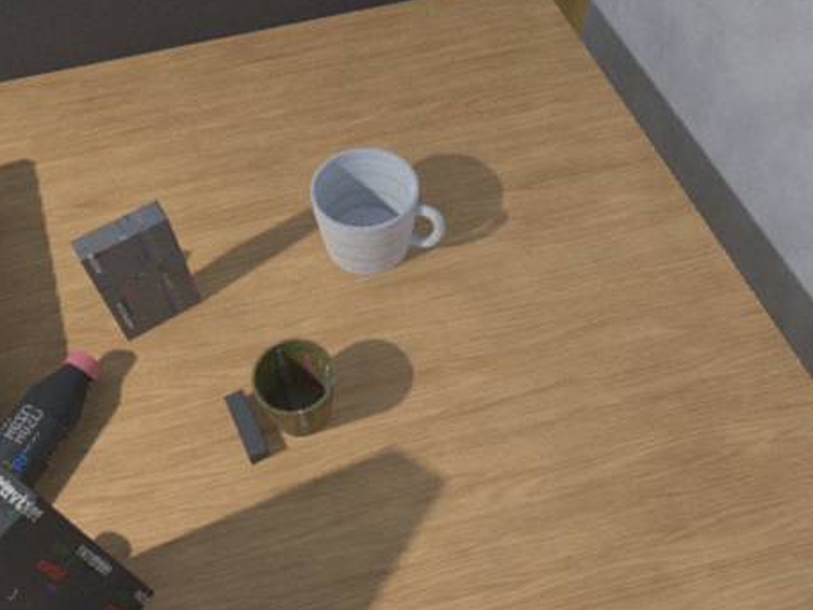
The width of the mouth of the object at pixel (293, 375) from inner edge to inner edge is 0.061 m.
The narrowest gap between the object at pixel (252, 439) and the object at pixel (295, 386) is 0.012 m.
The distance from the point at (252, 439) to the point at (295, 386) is 0.062 m.
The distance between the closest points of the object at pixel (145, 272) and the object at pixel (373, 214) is 0.121 m.
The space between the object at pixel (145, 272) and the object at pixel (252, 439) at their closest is 0.107 m.
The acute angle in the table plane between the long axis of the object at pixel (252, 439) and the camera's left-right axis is 62°.
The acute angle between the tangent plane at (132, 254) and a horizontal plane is 90°.
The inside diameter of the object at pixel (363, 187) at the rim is 0.092 m.
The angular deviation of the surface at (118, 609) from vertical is 0°.
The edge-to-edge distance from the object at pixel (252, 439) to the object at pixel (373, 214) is 0.152 m.
